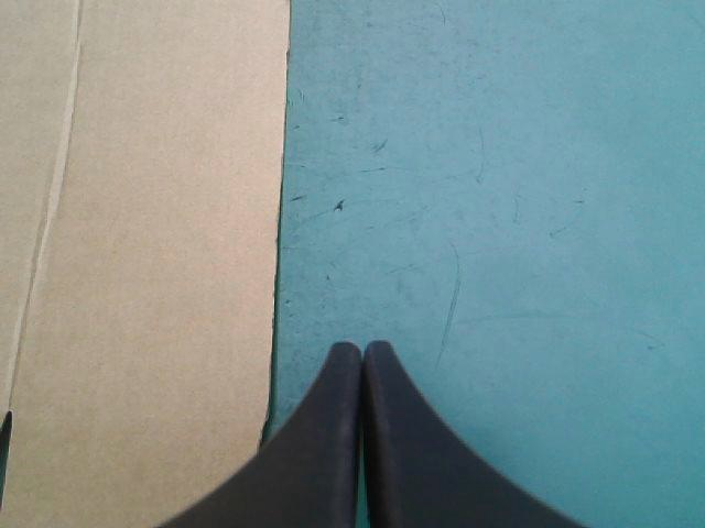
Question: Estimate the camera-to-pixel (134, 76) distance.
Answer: Estimated at 25.5 cm.

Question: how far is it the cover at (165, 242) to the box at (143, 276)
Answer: Roughly 1.7 cm in a straight line.

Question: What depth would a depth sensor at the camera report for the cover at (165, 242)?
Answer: The cover at (165, 242) sits about 23.3 cm away.

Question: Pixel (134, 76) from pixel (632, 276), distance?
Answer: 23.7 cm

